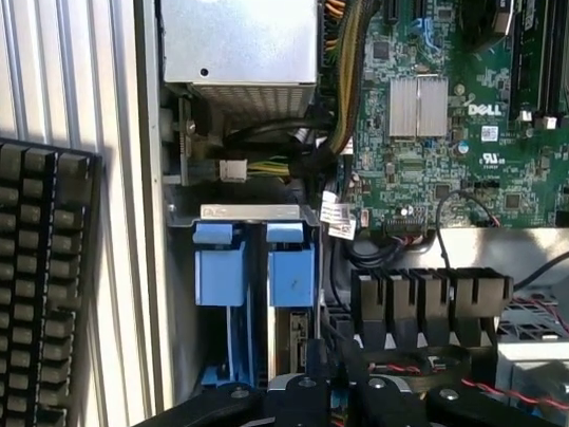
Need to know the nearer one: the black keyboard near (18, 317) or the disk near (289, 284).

the disk

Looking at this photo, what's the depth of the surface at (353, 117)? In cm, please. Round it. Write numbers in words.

twenty-four centimetres

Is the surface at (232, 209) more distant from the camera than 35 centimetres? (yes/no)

no

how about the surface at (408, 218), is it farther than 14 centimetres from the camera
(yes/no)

yes

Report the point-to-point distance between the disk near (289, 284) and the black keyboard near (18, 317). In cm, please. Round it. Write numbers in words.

twenty-five centimetres

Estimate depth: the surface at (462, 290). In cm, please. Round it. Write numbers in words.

twenty-six centimetres

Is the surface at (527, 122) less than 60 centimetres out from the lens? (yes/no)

yes

